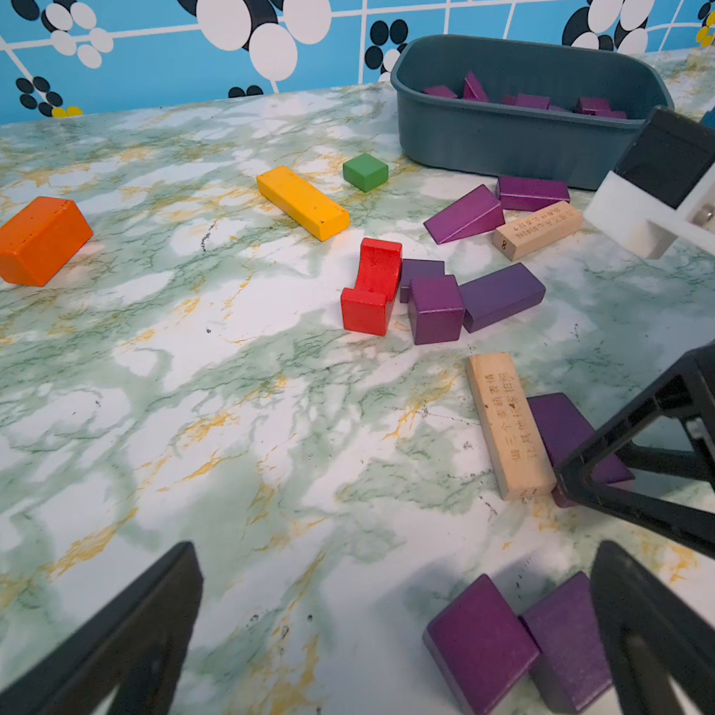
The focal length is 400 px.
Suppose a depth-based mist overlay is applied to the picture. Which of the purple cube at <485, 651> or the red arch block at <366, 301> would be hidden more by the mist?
the red arch block
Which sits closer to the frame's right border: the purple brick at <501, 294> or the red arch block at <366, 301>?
the purple brick
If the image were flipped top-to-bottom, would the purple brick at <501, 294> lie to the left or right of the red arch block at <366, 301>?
right
